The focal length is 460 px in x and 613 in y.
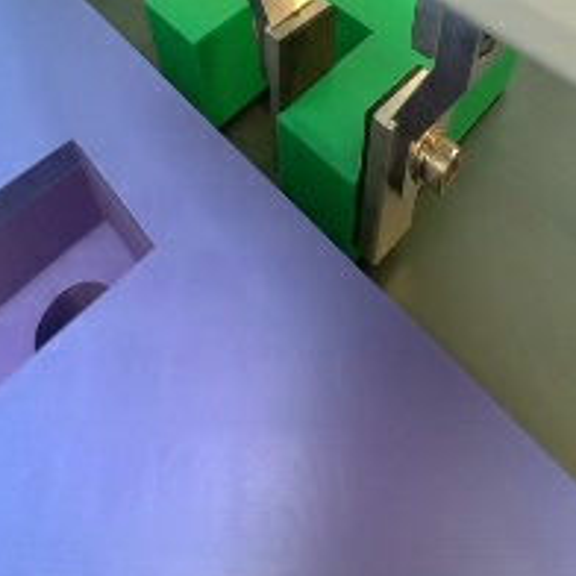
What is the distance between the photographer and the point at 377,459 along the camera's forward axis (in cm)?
6.5

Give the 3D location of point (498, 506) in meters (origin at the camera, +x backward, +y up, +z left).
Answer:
(-0.061, -0.022, -0.028)

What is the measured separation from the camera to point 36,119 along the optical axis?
0.106m

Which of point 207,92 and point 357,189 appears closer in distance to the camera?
point 357,189

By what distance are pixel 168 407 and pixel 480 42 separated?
0.265 ft

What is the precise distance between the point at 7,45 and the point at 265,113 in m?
0.095

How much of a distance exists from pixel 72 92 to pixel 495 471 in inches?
4.21

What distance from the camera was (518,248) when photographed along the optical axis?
0.147m

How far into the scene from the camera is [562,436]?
118 mm

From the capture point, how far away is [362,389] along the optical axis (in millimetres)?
70

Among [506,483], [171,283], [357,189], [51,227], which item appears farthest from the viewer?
[357,189]

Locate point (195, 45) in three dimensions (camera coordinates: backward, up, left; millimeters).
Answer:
(-165, 65, 33)

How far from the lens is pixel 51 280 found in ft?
0.365

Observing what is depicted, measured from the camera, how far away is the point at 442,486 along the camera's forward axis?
0.062 m

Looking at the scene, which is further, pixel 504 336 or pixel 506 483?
pixel 504 336

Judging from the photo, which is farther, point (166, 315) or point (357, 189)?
point (357, 189)

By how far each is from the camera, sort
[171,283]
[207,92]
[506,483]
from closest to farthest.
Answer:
[506,483] < [171,283] < [207,92]

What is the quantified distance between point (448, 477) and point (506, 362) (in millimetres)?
78

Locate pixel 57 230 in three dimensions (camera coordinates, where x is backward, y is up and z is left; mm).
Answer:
(-110, 10, 54)

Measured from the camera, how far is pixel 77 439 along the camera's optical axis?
70mm

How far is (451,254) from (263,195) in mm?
82

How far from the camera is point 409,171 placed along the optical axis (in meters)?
0.121

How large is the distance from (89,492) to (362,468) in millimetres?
39
